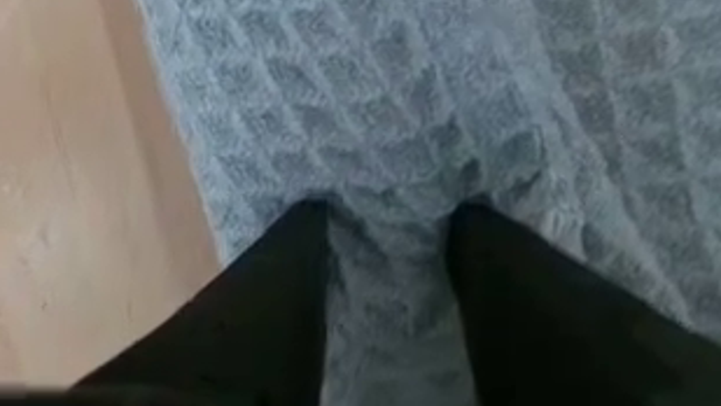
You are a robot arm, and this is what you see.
What is the true 3D distance from the point at <642, 274> to the point at <381, 278> (cm)?
4
Depth reading at the point at <246, 169> (cm)?
12
Estimate how far from the lens the point at <682, 220> is. Report lengths in cm.
10
Is the point at <386, 302> less than 5.9 cm out from the lens?
No.
